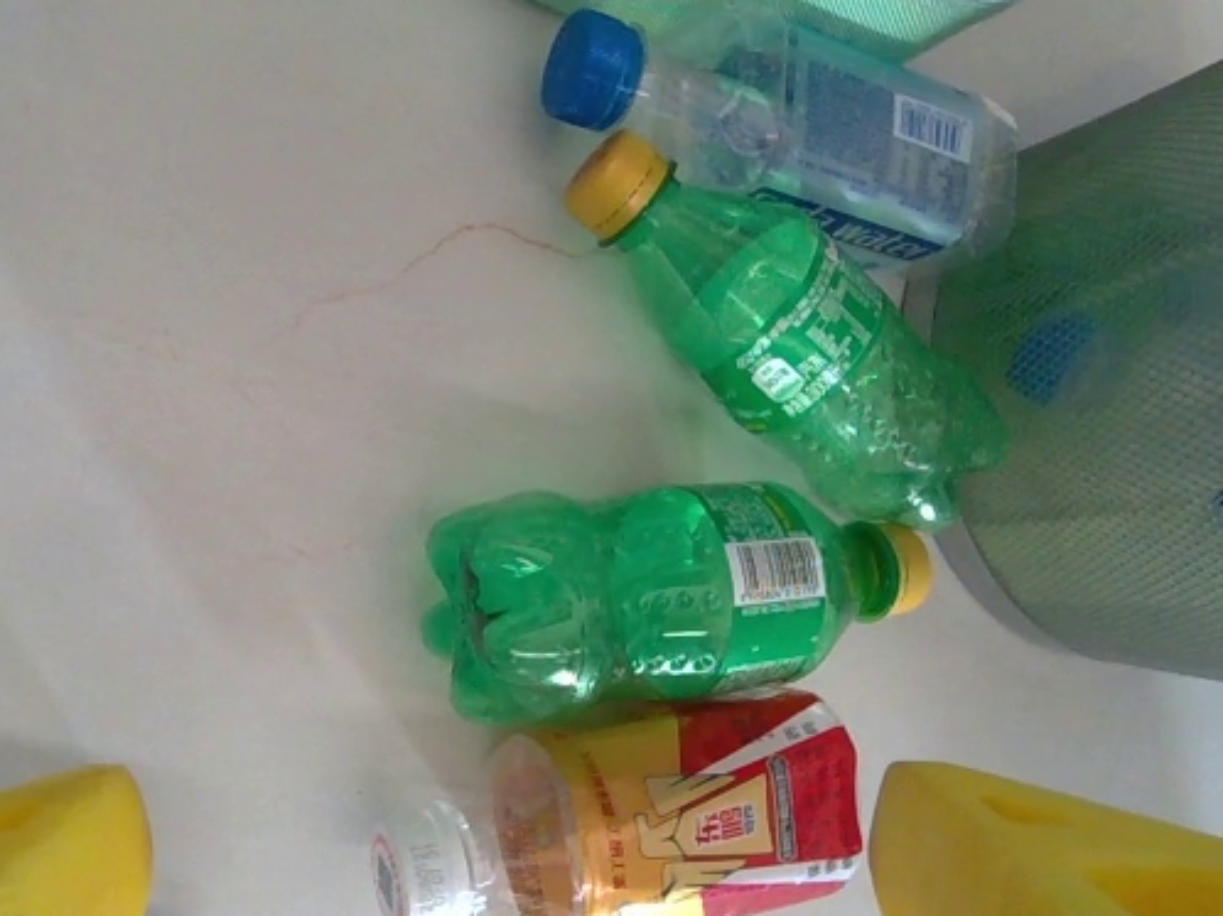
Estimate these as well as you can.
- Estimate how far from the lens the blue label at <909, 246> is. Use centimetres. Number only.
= 32.1
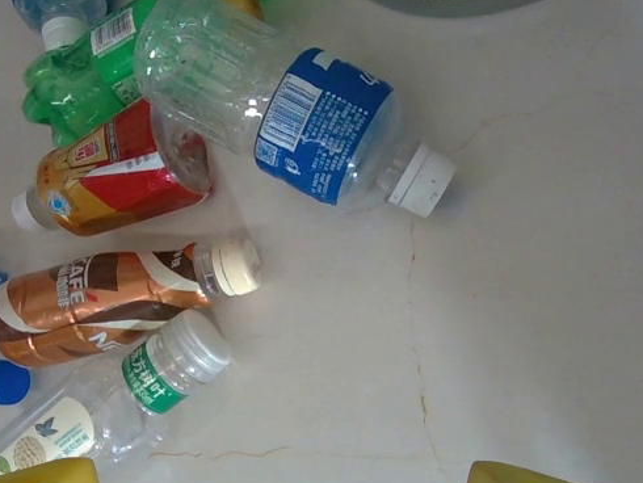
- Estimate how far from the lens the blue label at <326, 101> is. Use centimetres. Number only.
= 22.6
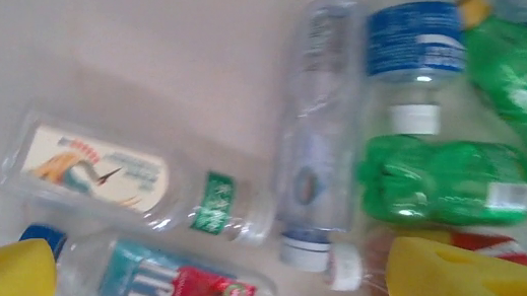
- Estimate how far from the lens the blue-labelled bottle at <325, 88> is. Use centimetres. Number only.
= 25.6
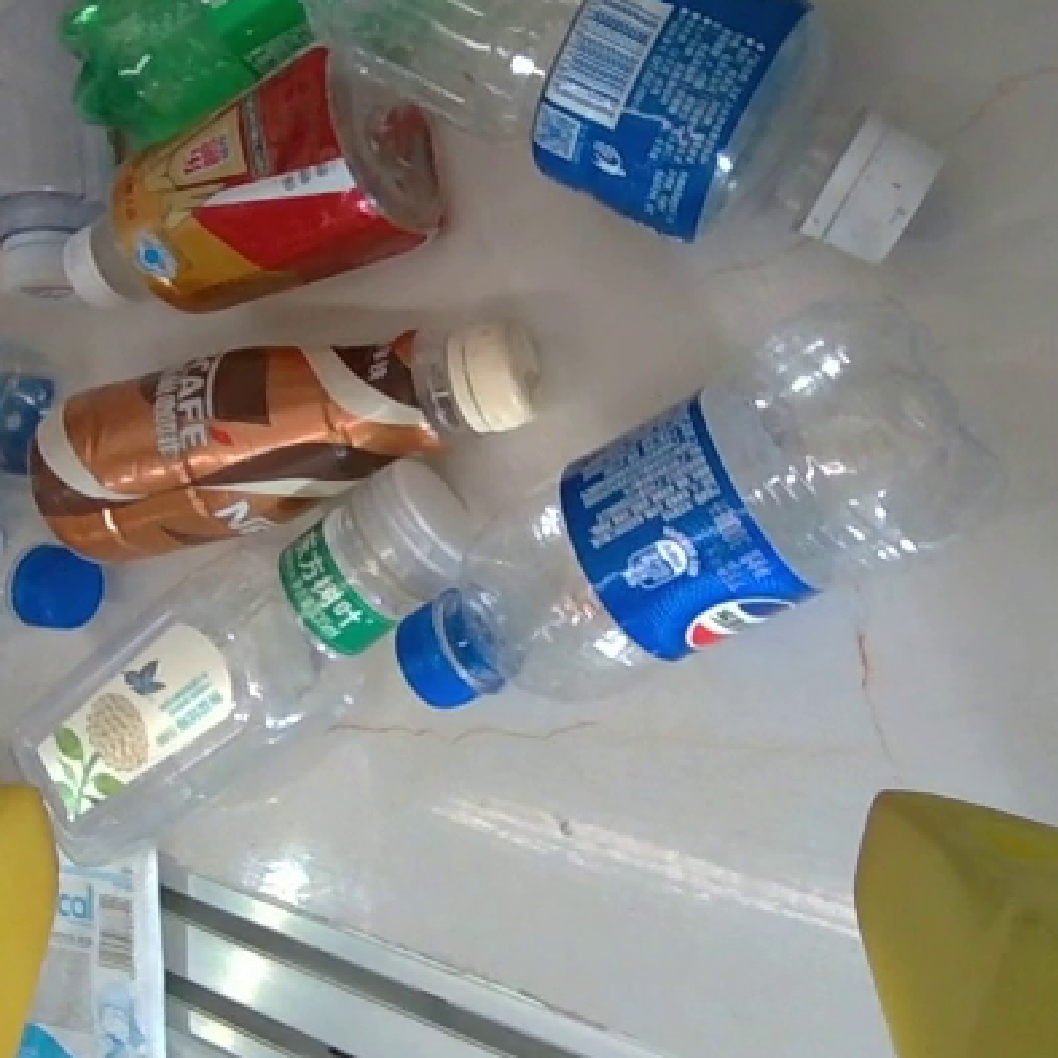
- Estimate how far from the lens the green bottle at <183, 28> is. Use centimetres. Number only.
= 32.5
